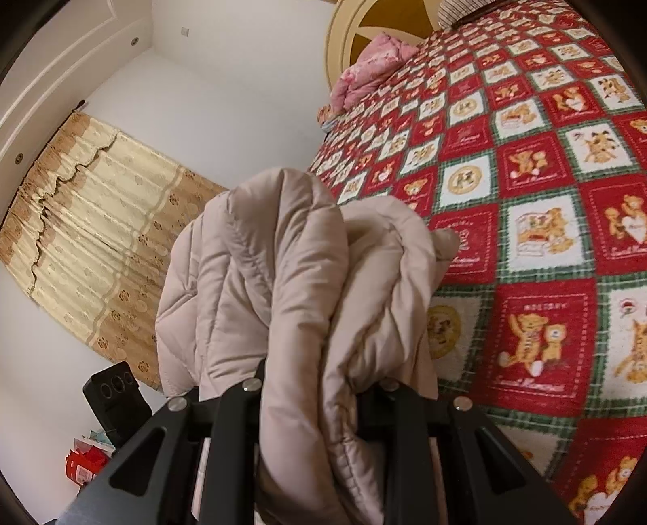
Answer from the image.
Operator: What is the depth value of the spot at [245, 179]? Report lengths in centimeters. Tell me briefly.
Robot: The spot at [245, 179] has a depth from the camera of 176.0 centimeters.
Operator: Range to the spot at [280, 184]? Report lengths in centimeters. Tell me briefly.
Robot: Measured from the camera, the spot at [280, 184] is 11.7 centimeters away.
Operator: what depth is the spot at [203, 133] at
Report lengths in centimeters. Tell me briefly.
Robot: The range from the camera to the spot at [203, 133] is 158.3 centimeters.
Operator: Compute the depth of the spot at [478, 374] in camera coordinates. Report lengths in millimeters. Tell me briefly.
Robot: Looking through the camera, the spot at [478, 374] is about 127 millimeters away.
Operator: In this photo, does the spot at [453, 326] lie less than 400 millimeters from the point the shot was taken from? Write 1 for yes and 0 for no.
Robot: 1
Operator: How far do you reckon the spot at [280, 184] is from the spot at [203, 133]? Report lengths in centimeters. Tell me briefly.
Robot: The real-world distance between the spot at [280, 184] and the spot at [203, 133] is approximately 201.9 centimeters.
